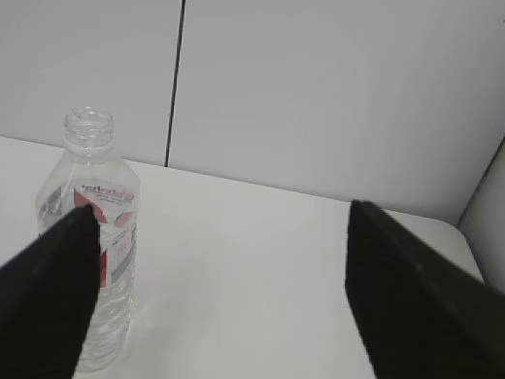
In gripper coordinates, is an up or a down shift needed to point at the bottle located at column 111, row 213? down
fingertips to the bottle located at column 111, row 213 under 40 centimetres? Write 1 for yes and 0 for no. 1
